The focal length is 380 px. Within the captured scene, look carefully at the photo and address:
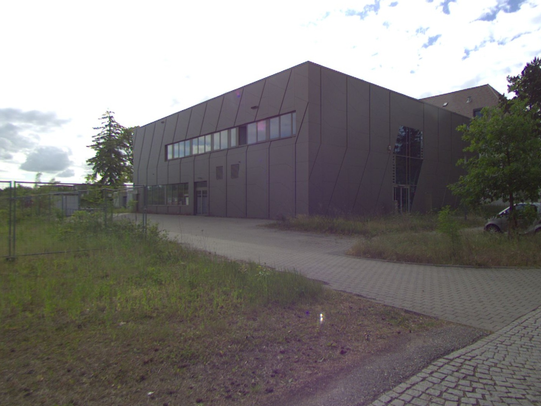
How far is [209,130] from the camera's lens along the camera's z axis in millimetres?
33281

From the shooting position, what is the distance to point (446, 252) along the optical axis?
32.0 ft

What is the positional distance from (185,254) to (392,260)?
5.10m

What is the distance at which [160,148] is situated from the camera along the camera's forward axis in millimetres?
40768

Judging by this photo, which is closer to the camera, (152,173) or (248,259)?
(248,259)

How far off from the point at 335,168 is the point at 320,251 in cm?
1569

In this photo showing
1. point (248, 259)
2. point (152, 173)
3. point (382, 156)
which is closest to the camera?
point (248, 259)

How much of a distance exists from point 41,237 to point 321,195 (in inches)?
636

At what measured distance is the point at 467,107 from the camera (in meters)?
57.5

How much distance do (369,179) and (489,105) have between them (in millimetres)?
15293

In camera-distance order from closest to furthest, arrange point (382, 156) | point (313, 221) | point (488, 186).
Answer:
point (488, 186)
point (313, 221)
point (382, 156)

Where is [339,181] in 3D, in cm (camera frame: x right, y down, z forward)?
(478, -140, 2630)

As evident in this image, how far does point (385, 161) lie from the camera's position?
98.0 ft

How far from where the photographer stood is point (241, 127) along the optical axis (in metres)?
30.7

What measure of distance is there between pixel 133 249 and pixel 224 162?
21797 mm

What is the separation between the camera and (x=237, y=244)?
12.7 m

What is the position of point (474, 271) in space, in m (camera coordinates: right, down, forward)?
(4.43, 1.43, 8.30)

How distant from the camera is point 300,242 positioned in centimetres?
1305

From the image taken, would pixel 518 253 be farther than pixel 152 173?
No

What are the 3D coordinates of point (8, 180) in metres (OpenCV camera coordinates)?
(-6.60, -0.55, 9.67)

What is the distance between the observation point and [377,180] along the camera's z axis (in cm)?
2916

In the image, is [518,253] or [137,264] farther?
[518,253]

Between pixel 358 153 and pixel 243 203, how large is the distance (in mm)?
9387
